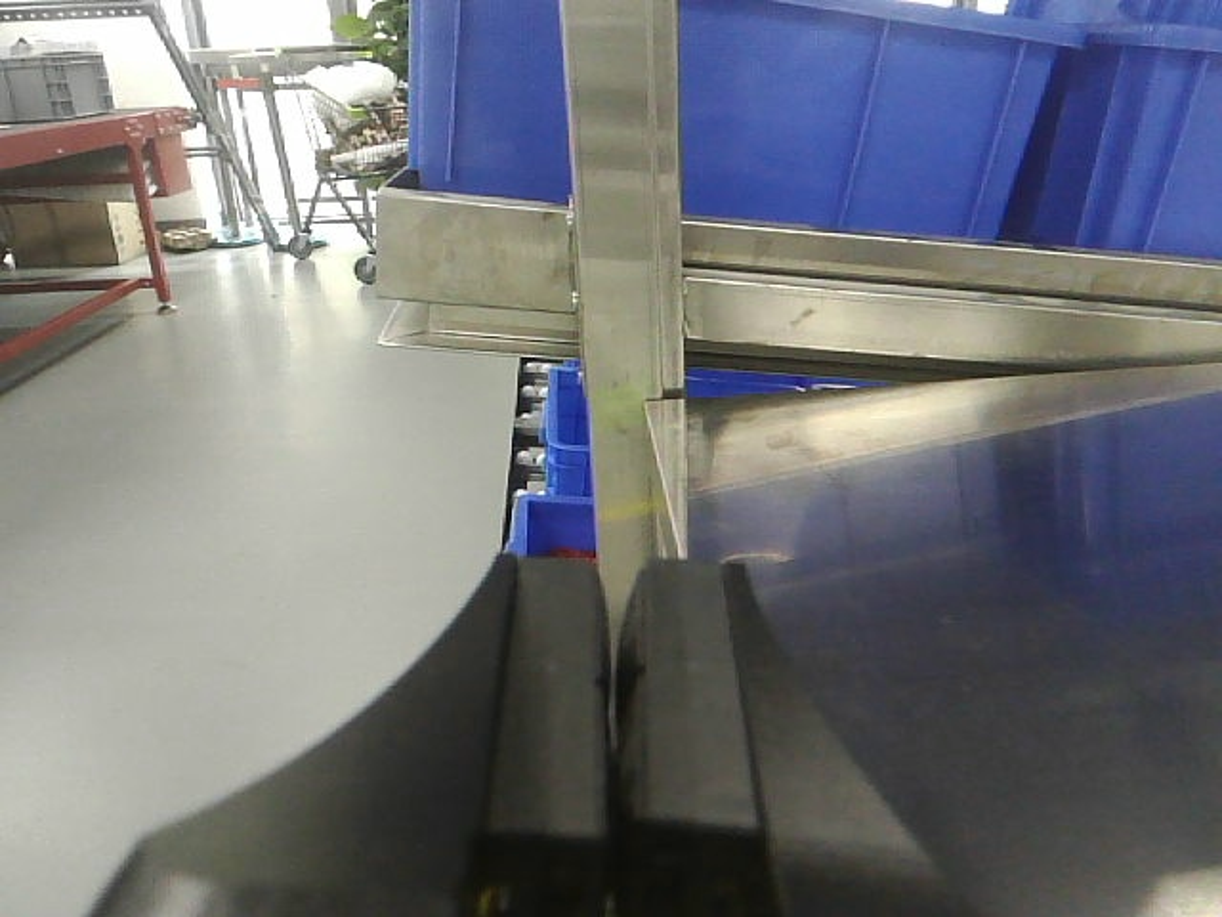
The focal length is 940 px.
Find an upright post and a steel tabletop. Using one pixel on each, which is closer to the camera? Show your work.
Upright post: pixel (621, 230), depth: about 54.6 cm
Steel tabletop: pixel (955, 633), depth: about 33.4 cm
Compare the depths: 33.4 < 54.6
Closer: steel tabletop
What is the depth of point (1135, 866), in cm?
22.8
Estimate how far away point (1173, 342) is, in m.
0.60
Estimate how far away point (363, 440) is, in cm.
229.7
